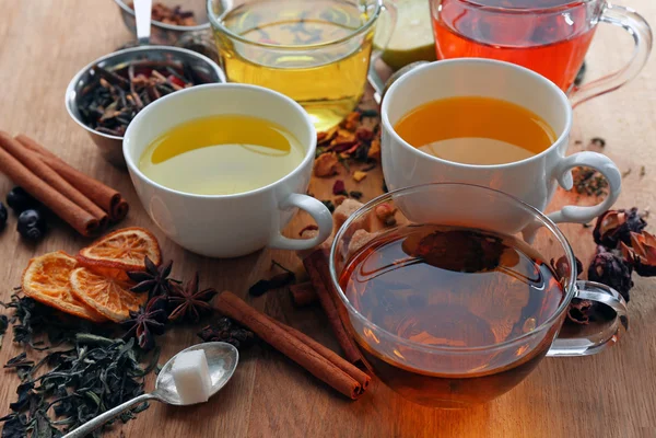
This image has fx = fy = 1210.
1. what depth is the spot at (62,169) at
62.7cm
2. What's the range from the camera to the white ceramic cup @ (493,176)?
53.0cm
3. How far apart, point to point, are the white ceramic cup @ (493,176) and the dried orange slice @ (55,285)?
20.8cm
4. Of the tea bowl of dried leaves @ (131,90) and the dried orange slice @ (55,285), which one is farther from the camera?
the tea bowl of dried leaves
